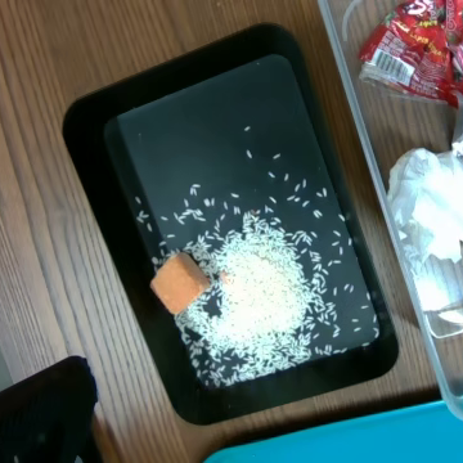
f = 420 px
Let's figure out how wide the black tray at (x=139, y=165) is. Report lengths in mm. Approximately 189 millimetres
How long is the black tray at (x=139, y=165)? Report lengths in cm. Approximately 27.7 centimetres
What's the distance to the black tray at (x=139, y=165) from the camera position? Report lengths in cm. Approximately 34.3 centimetres
